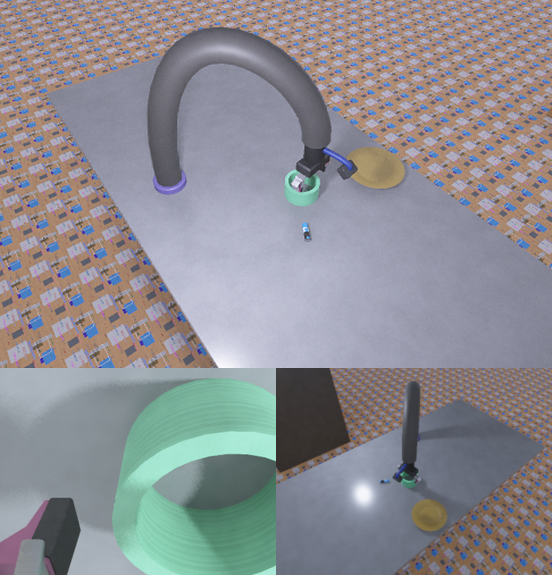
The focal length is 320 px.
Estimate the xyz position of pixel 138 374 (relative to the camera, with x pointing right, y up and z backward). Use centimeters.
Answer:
(0.0, 4.4, -14.3)

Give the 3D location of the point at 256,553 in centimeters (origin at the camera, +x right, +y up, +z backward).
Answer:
(6.0, -4.2, -15.8)

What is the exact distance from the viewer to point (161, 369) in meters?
0.141

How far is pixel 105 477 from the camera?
18.3 centimetres

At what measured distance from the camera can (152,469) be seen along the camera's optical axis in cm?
11.6

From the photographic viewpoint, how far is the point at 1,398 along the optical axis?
157 millimetres

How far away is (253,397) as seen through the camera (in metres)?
0.127

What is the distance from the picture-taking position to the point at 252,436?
104 mm

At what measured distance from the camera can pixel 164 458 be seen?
0.370 ft

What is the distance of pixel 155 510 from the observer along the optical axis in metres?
0.174

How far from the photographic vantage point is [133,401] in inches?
5.98

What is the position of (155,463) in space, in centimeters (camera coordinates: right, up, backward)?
(0.6, 0.3, -11.4)
